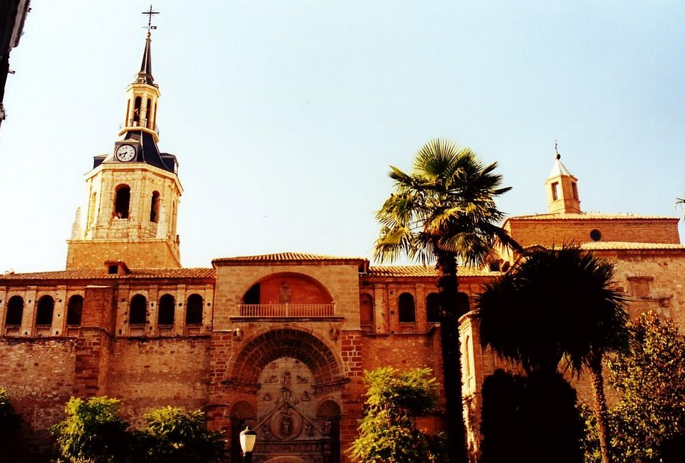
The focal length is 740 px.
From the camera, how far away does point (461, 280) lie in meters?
32.1

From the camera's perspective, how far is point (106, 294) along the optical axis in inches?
1198

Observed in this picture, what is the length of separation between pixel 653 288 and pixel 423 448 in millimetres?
13542

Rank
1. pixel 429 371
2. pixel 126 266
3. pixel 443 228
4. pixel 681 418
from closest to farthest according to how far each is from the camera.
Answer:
pixel 443 228
pixel 681 418
pixel 429 371
pixel 126 266

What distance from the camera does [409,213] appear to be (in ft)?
60.0

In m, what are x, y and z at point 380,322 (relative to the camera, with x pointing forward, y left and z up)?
(31.39, -1.64, -3.90)

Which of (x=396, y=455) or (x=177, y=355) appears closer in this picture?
(x=396, y=455)

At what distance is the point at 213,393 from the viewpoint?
1137 inches

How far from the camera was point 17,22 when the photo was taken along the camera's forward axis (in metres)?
10.9

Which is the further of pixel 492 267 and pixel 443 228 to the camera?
pixel 492 267

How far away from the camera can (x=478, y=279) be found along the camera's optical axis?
106 feet

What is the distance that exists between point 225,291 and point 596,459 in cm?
1568

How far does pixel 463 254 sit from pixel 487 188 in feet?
6.99

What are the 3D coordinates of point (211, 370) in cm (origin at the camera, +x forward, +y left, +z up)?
(2920, 518, -553)

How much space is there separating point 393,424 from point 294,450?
20.2 ft

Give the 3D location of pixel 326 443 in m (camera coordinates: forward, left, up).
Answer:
(29.59, 0.65, -8.52)

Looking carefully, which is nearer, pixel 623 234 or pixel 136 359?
pixel 136 359

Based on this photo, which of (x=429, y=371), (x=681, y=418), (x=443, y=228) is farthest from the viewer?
(x=429, y=371)

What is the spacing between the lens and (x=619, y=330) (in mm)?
17537

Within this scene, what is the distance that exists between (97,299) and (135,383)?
3.77 metres

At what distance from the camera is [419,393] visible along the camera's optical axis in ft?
83.5

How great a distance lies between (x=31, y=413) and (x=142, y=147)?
18738 mm

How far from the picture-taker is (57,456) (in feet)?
88.0
